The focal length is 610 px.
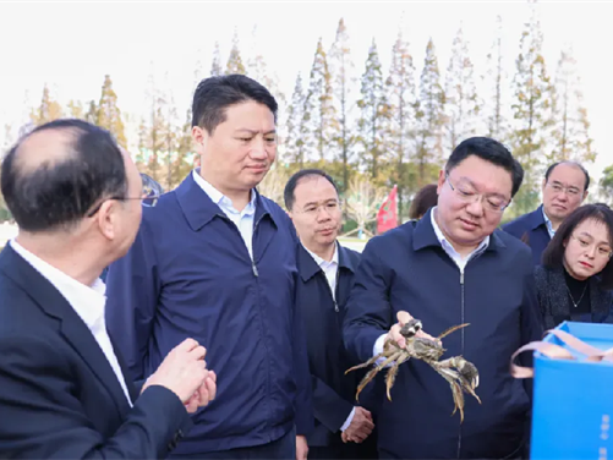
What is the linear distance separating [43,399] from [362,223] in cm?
3087

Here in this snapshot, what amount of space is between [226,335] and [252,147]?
695mm

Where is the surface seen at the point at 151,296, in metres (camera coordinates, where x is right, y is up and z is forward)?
(-0.52, -0.22, 2.08)

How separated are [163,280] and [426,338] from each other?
2.96 ft

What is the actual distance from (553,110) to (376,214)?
10.1 m

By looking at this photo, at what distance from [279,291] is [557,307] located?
57.6 inches

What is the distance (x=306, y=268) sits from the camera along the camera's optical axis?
3003 mm

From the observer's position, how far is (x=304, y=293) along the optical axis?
3.01 metres

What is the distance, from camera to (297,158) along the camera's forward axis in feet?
114

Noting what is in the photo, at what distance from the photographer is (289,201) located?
11.3 ft

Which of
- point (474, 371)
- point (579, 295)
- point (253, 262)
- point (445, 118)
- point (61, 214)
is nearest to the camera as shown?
point (61, 214)

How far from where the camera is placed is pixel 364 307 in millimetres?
2226

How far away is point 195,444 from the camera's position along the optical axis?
2.04 meters

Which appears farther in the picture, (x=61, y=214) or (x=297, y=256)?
(x=297, y=256)

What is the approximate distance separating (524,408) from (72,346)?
159 centimetres

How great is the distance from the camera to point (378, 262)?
226 centimetres

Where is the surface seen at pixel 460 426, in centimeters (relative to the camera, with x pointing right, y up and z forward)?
(52, -67, 207)

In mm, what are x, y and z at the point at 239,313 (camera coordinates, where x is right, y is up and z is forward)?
(-230, -287, 2108)

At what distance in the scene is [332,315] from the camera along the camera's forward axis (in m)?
3.01

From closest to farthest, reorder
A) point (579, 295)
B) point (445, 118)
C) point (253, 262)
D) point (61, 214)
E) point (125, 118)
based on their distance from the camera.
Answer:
point (61, 214), point (253, 262), point (579, 295), point (445, 118), point (125, 118)

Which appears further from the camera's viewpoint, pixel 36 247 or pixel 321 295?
pixel 321 295

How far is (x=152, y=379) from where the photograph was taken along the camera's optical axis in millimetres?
1424

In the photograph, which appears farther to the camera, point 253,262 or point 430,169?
point 430,169
